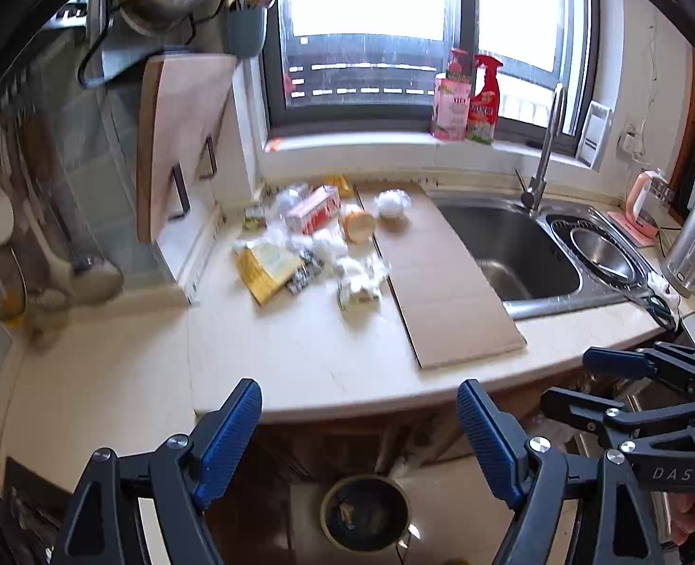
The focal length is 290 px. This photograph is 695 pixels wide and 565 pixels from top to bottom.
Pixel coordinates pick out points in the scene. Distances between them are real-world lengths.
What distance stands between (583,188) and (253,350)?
108.5cm

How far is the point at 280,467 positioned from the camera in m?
0.60

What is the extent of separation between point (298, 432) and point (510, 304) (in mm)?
381

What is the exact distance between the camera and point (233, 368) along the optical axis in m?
0.34

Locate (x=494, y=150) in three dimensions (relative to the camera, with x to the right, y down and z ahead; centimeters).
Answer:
(39.4, -36.7, 67.2)

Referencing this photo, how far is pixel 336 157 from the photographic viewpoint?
65.9cm

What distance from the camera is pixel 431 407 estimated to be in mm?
354

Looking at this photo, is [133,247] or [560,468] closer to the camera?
[560,468]

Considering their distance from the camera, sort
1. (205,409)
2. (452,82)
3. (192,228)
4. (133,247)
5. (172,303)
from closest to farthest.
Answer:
(205,409) → (133,247) → (172,303) → (192,228) → (452,82)

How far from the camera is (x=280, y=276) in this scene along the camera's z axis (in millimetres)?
427

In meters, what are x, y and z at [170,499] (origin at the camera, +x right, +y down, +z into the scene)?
(-0.045, 0.053, 0.049)

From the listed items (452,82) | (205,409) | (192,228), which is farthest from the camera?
(452,82)

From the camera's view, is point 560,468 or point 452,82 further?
point 452,82

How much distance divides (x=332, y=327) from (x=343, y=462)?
40.6 centimetres

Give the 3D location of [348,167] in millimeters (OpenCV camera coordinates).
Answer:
(2, -279, 679)

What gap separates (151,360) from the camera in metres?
0.35

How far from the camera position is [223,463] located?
0.08m

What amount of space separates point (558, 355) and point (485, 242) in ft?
1.51

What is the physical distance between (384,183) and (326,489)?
939 millimetres

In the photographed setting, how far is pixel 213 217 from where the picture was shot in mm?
555

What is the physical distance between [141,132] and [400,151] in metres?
0.58

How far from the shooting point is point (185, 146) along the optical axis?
1.063 ft

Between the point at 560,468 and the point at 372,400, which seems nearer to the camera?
the point at 560,468
